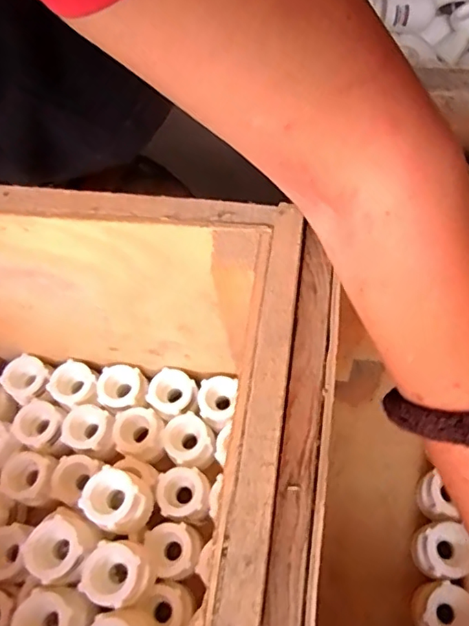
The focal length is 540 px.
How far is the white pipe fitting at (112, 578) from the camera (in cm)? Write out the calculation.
Edge pixels: (81, 574), (155, 575)
Real size ≈ 5.0 cm
Size in the image = √((155 − 81)² + (575 − 574)²) = 74 px
Depth = focal length × real size ÷ size in the image = 540 × 5.0 ÷ 74 = 36.5 cm
